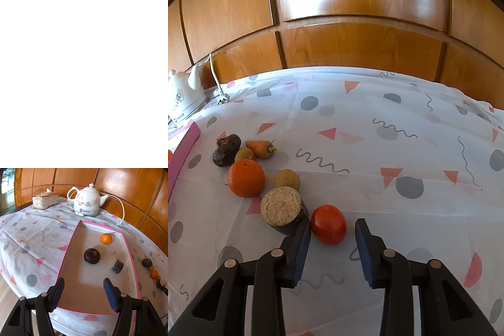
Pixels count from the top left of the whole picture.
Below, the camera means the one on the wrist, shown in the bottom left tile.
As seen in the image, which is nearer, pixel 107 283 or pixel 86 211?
pixel 107 283

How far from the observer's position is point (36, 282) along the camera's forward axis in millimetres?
143

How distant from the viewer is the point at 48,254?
197 millimetres

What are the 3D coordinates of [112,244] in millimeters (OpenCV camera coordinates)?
(106, -28, 279)

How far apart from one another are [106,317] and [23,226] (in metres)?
0.428

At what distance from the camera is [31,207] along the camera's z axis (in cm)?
42.6

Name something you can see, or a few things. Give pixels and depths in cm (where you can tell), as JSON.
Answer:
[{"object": "dark round fruit", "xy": [92, 256], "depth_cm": 18.9}, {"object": "pink tray", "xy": [101, 286]}]

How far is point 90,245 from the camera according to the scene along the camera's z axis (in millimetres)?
249

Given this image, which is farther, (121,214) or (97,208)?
(121,214)

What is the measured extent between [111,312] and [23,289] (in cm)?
20.8

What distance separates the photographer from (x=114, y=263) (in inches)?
7.34

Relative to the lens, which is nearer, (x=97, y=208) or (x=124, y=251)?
(x=124, y=251)

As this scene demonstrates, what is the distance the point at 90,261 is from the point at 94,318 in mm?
131

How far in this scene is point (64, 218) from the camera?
0.348 meters

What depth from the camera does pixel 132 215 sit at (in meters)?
0.410

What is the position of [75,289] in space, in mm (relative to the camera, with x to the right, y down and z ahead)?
(-18, 78, 151)

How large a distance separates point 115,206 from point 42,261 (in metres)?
0.511

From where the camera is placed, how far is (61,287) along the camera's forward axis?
0.096 m
